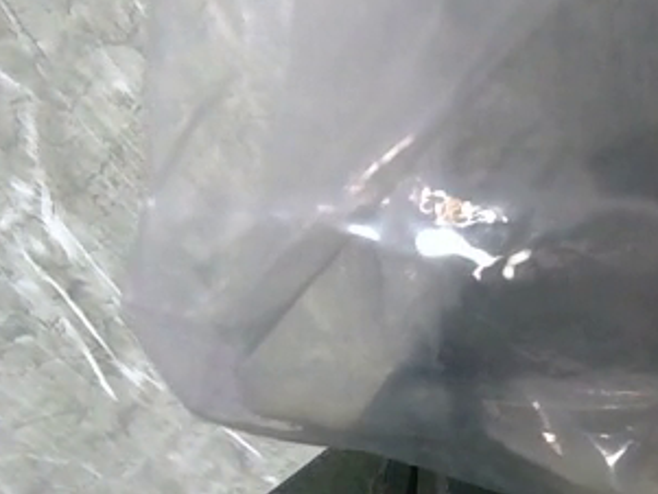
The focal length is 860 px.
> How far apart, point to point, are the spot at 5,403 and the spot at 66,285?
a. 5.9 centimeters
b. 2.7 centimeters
a
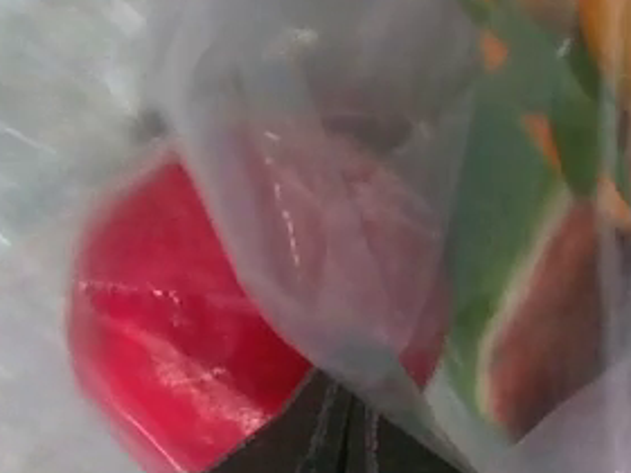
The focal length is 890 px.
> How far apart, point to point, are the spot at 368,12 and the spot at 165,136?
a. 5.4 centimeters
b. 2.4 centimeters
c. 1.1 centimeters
a
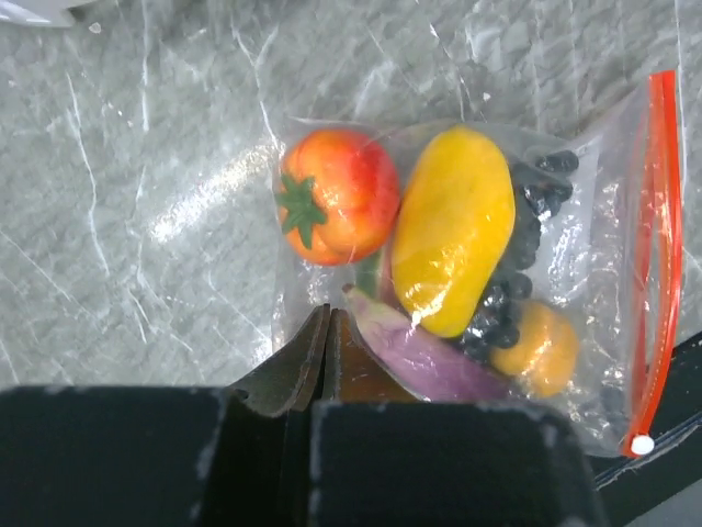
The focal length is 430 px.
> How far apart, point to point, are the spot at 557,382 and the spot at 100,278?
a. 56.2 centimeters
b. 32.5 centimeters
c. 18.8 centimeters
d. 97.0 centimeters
b
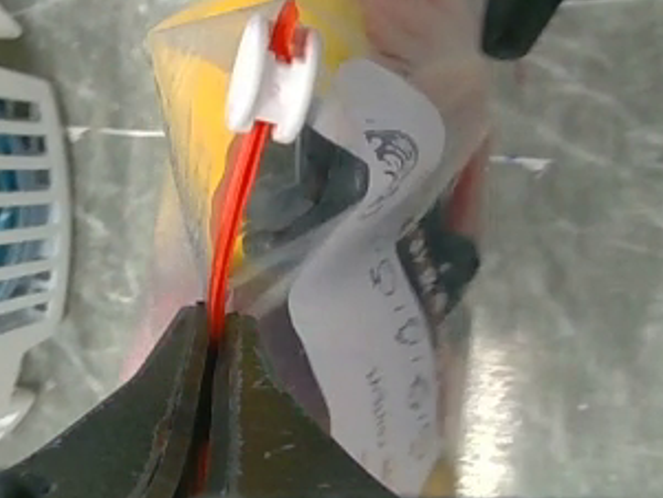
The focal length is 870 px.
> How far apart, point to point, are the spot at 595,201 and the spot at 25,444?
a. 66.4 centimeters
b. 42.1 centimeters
b
